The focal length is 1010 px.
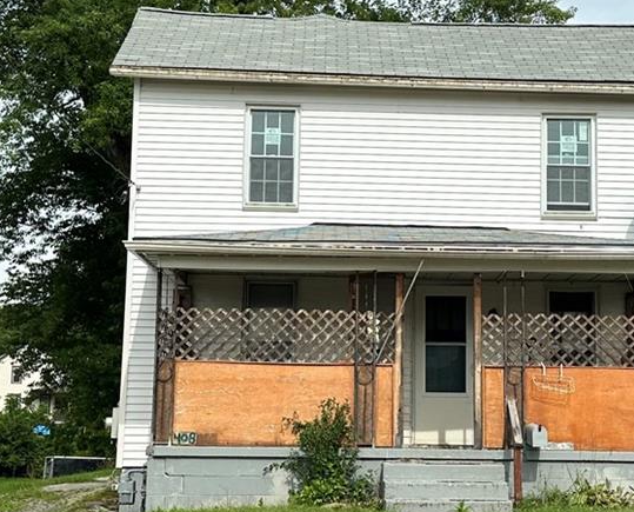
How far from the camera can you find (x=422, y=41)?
56.6 feet

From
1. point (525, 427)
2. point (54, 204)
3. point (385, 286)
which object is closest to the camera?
point (525, 427)

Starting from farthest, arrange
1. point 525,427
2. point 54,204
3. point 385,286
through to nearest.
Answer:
point 54,204 > point 385,286 > point 525,427

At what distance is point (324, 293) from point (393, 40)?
16.6 ft

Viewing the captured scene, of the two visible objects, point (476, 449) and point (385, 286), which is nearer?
point (476, 449)

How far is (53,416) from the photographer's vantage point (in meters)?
52.1

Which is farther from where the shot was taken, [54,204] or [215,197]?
[54,204]

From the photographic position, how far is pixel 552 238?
14192mm

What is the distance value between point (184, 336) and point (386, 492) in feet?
11.3

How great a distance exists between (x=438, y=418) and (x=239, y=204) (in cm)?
431

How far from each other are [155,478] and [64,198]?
17900 mm

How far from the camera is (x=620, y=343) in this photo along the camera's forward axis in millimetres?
12585

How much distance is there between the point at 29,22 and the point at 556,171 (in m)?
16.8

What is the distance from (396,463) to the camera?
473 inches

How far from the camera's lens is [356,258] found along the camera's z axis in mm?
12806

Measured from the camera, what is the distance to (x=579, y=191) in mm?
15225

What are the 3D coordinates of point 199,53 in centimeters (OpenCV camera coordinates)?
(-184, -318, 1584)

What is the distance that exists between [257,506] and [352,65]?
719 centimetres

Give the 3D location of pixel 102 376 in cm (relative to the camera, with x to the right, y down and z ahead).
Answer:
(-533, 299, 2542)

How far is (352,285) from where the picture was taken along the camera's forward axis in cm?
1333

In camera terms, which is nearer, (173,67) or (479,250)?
(479,250)

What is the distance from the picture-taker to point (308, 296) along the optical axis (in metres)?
14.9

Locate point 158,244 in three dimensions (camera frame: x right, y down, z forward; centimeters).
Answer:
(-198, -15, 1267)
